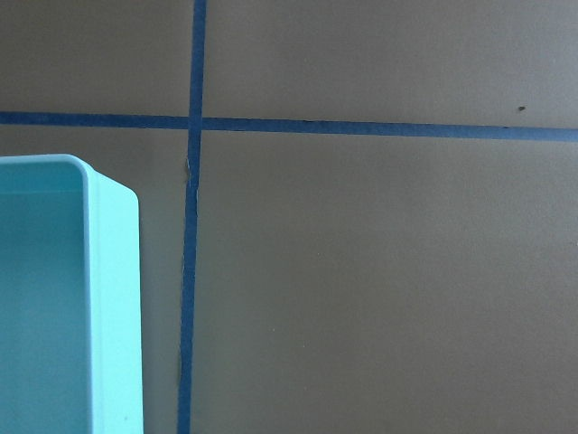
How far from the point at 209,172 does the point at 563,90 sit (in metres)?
0.297

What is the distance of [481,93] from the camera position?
34.1 centimetres

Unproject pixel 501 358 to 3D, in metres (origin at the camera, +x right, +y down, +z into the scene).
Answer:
(0.170, 0.115, 0.335)

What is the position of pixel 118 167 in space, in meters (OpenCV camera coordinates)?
(-0.137, -0.038, 0.334)

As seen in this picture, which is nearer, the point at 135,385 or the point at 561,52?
the point at 135,385

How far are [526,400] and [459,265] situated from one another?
4.77 inches

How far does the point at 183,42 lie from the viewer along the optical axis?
0.338 m

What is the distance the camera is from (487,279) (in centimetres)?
33.7

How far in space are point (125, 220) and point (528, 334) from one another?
12.82 inches

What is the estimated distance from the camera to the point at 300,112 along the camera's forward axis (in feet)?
1.108

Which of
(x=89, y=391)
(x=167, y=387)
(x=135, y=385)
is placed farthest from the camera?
(x=167, y=387)

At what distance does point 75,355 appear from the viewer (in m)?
0.322

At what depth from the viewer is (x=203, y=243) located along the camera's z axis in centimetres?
33.4

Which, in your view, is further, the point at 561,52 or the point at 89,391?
the point at 561,52

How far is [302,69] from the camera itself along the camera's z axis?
33.9 centimetres

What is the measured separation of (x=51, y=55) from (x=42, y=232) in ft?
0.468

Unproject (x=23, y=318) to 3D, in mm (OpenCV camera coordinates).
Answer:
(-207, 80, 323)

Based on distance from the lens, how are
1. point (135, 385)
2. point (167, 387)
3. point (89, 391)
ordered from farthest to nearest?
point (167, 387)
point (135, 385)
point (89, 391)

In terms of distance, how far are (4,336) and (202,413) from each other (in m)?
0.165

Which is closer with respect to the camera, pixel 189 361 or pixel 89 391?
pixel 89 391

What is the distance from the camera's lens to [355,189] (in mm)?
337

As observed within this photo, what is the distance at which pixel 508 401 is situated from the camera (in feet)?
1.096

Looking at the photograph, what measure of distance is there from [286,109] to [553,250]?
0.802ft
